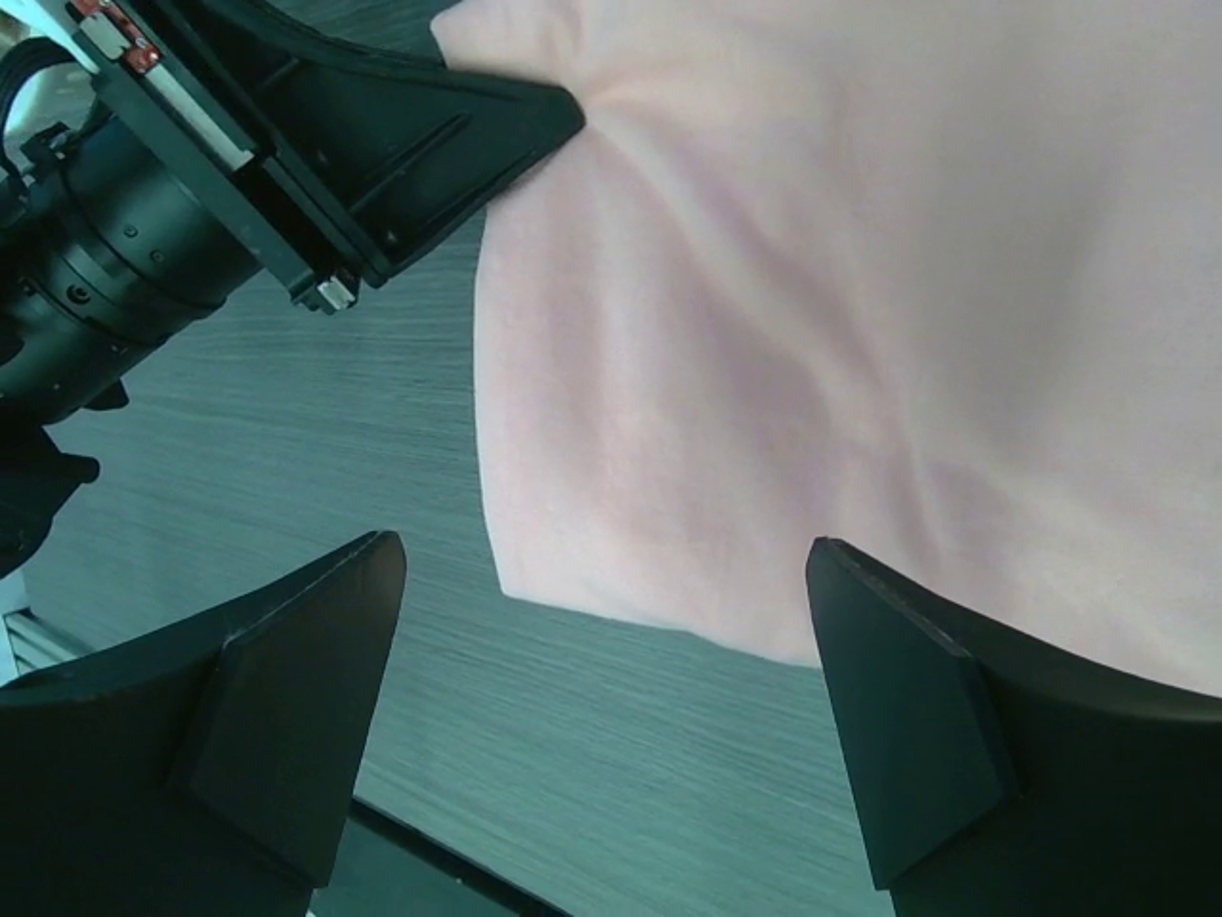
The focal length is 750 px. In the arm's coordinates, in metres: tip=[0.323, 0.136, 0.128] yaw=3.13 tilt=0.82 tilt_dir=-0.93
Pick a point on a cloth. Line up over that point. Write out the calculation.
Cloth: at (863, 276)
Where the gripper would land: (799, 440)
Offset right in the picture ≈ 0.016 m
Offset up in the picture ≈ 0.052 m
Picture right, in the arm's axes = (cos(yaw), sin(yaw)) = (cos(3.13), sin(3.13)) = (-1.000, 0.012)
Picture up, in the arm's axes = (-sin(yaw), cos(yaw)) = (-0.012, -1.000)
Move = offset right × picture right + offset up × picture up = 0.016 × (-1.000, 0.012) + 0.052 × (-0.012, -1.000) = (-0.017, -0.052) m
New position = tip + move = (0.323, 0.136) + (-0.017, -0.052) = (0.306, 0.084) m
Distance to move = √((-0.017)² + (-0.052)²) = 0.055 m
Lined up to begin with (within 0.02 m)? 0.055 ≥ 0.02, so no
